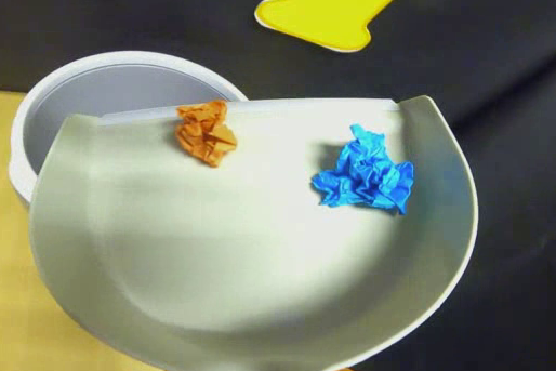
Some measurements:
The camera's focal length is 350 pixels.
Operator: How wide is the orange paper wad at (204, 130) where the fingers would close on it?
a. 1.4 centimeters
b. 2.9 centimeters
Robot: b
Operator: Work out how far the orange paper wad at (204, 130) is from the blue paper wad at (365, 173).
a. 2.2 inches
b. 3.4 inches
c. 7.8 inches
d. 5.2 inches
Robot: b
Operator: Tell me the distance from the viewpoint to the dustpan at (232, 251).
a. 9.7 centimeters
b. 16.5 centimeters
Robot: b
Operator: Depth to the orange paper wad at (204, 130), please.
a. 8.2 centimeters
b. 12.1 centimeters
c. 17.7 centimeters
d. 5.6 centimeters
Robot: c
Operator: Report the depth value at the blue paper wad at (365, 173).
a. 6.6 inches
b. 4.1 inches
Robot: a
